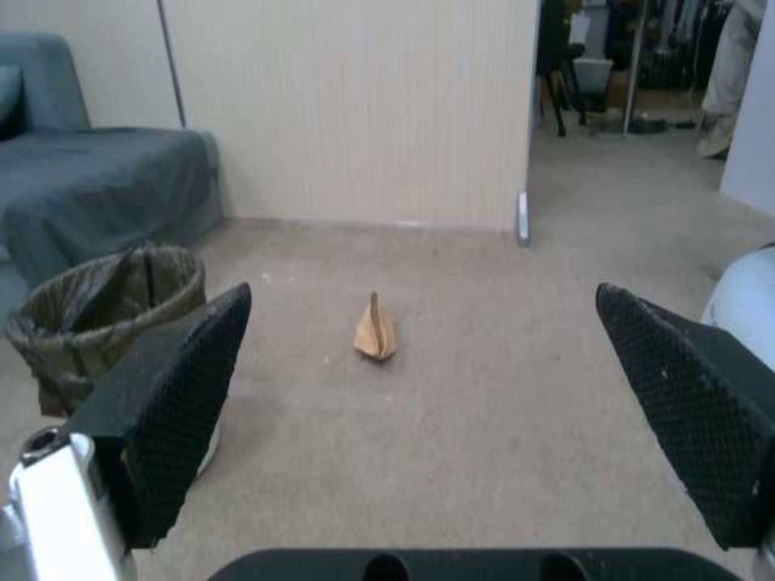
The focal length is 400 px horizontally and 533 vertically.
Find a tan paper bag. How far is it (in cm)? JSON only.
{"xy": [375, 331], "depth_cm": 95.9}
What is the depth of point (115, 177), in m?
1.136
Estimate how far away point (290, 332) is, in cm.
101.0
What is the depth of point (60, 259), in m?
0.987
